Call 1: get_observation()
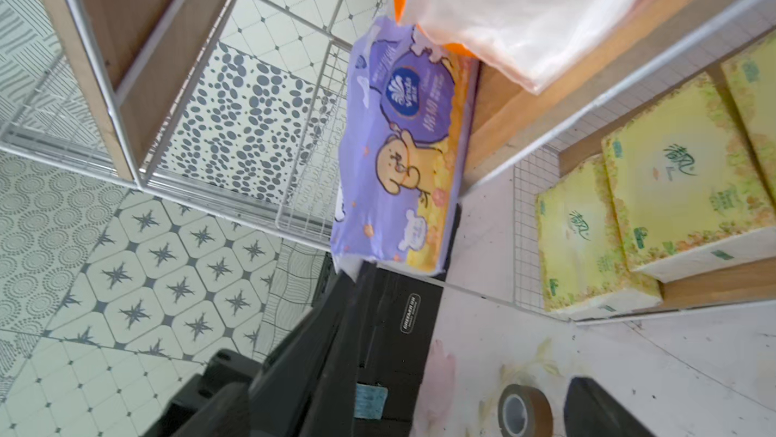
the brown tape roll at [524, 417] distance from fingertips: 35.3 centimeters
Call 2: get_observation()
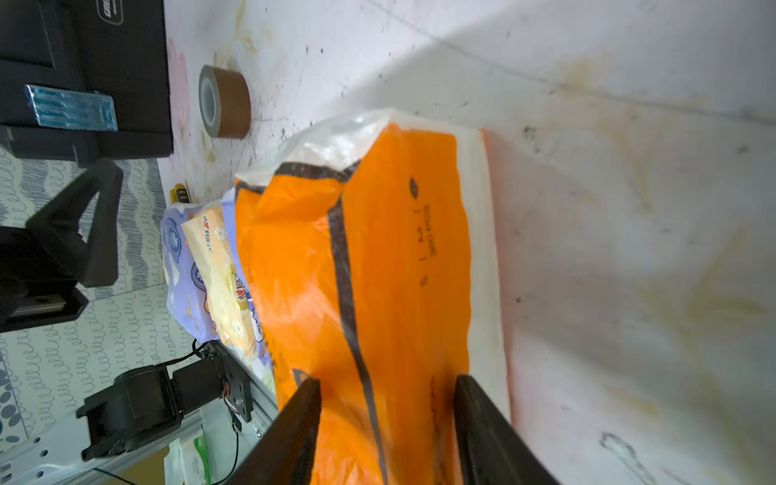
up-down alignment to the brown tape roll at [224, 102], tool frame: Up by 8.0 centimeters
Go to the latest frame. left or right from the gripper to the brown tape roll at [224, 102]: Left
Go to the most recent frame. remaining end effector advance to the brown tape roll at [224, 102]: 19.0 centimeters
